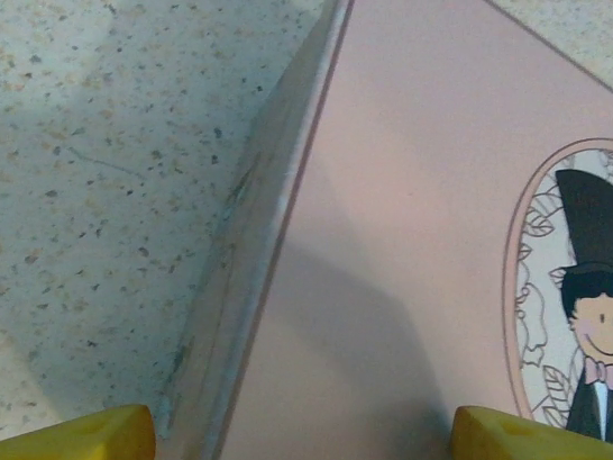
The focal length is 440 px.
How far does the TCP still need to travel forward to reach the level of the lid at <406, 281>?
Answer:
1.9 centimeters
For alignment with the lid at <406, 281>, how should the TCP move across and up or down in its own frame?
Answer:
Right: 2.4 centimeters, up: 2.6 centimeters
